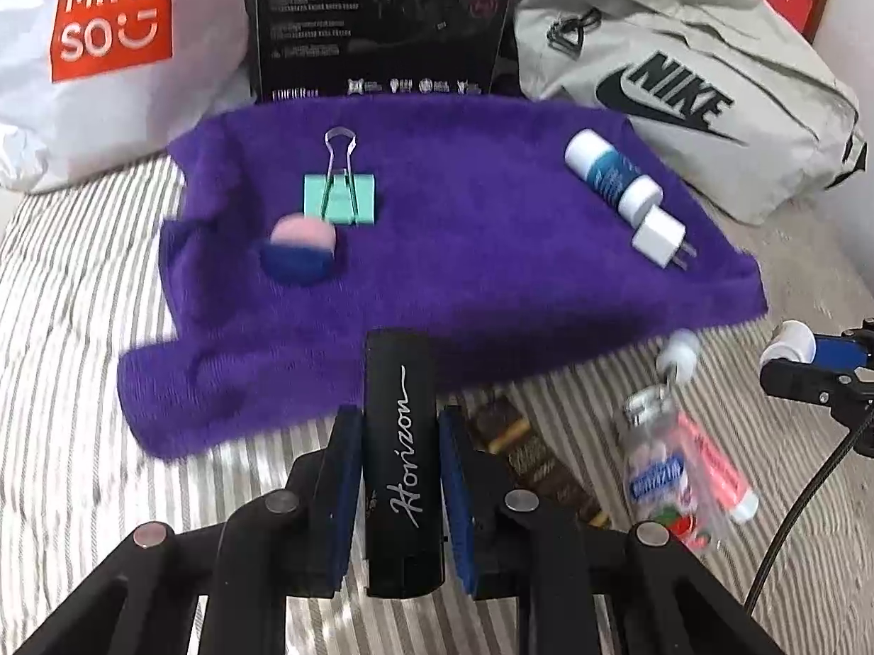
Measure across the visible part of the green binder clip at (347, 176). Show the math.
Actual size ~ 4.0 cm
Opposite edges: (305, 176), (373, 176)
Size in the image = 373 - 305 = 68 px
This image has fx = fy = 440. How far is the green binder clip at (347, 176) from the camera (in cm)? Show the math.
Depth = focal length * actual size / size in the image = 440 * 4.0 / 68 = 25.9 cm
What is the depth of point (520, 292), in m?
0.231
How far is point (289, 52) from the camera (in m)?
0.299
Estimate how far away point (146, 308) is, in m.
0.209
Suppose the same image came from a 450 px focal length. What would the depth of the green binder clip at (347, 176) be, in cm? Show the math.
Depth = focal length * actual size / size in the image = 450 * 4.0 / 68 = 26.5 cm
